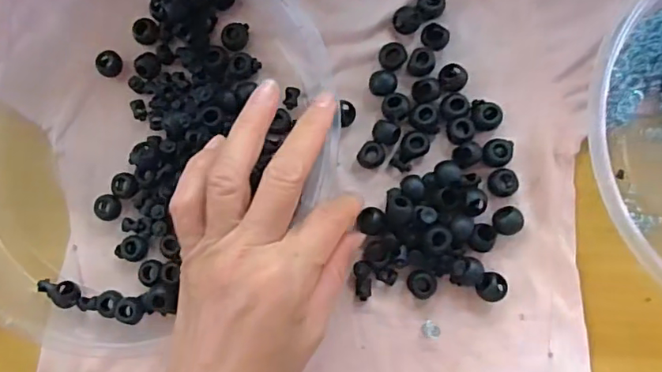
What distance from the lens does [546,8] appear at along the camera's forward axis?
315 mm

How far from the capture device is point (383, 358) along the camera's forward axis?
0.945ft

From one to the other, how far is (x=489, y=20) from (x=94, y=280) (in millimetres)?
278

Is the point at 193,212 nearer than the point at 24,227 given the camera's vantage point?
Yes

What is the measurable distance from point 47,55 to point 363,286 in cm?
24.3

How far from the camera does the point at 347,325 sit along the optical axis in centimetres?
29.2

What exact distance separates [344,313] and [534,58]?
0.181 m

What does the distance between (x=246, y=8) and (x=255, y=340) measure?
0.197 m

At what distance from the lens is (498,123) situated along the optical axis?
29.8 centimetres

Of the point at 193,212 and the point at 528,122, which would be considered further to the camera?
the point at 528,122

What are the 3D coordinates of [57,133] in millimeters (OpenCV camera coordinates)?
(-172, -33, 306)

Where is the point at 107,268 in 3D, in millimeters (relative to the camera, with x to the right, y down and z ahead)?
(-136, 50, 297)

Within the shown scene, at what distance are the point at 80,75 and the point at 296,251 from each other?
0.193 meters

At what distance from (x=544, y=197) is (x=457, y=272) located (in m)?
0.066

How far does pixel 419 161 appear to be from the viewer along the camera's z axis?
30.2 centimetres

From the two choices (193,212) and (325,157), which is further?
(325,157)

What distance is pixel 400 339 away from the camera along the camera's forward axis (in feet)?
0.950

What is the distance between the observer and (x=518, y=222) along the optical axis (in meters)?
0.287

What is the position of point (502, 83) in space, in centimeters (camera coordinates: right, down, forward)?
(9.5, -5.8, 30.7)

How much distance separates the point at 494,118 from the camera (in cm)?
29.6

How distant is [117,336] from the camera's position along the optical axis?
29.1 cm
